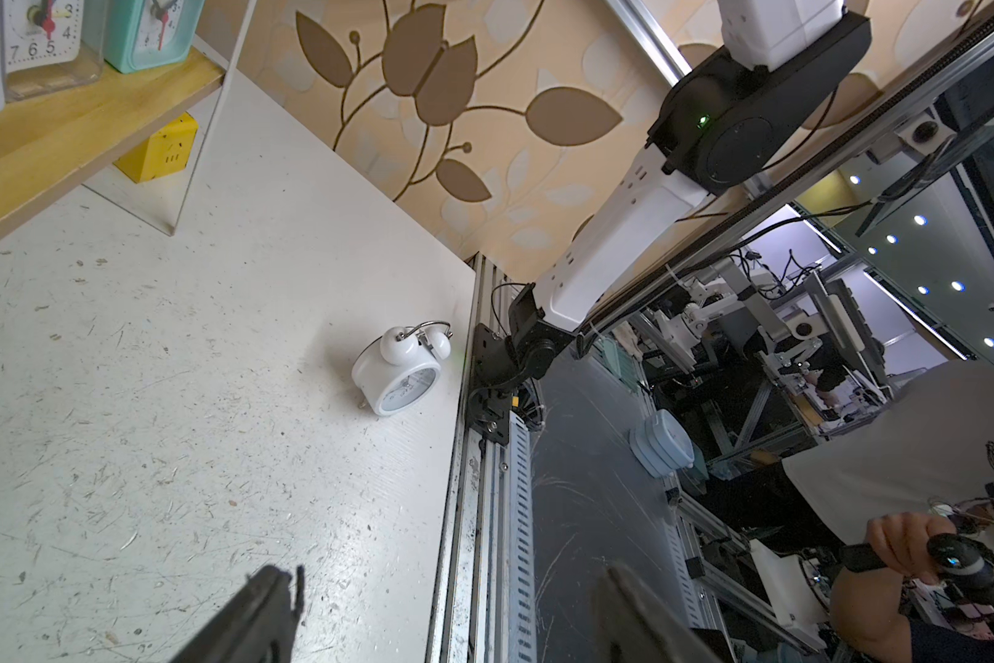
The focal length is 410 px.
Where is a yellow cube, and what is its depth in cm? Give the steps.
Pixel: (157, 157)
Opposite edges: (130, 178), (197, 130)
Size in the image = sqrt((197 - 130)**2 + (178 - 130)**2) = 82 px
Physical size ~ 7.7 cm
Distance = focal length * physical size / size in the image = 410 * 7.7 / 82 = 38.5 cm
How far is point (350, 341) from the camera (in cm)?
47.5
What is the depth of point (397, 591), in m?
0.356
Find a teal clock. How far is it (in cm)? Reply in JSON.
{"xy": [154, 10], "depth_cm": 22.9}
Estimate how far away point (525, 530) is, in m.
0.489
